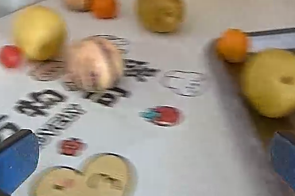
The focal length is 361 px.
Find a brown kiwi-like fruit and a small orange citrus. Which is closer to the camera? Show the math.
Brown kiwi-like fruit: pixel (160, 8), depth ≈ 39.4 cm
Small orange citrus: pixel (232, 44), depth ≈ 34.8 cm
Compare the depths: 34.8 < 39.4
Closer to the camera: small orange citrus
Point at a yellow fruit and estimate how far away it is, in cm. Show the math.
Location: (39, 32)
Opposite edges: (39, 5), (39, 62)
Apparent span = 62 - 5 = 57 px
True span ≈ 5.7 cm
Depth = focal length · true span / apparent span = 361 · 5.7 / 57 = 36.1 cm
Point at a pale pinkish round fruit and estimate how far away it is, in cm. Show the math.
Location: (94, 62)
Opposite edges: (65, 64), (123, 64)
Apparent span = 123 - 65 = 58 px
True span ≈ 5.1 cm
Depth = focal length · true span / apparent span = 361 · 5.1 / 58 = 31.7 cm
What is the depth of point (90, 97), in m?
0.309
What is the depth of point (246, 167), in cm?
23.8
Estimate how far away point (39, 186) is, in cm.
21.9
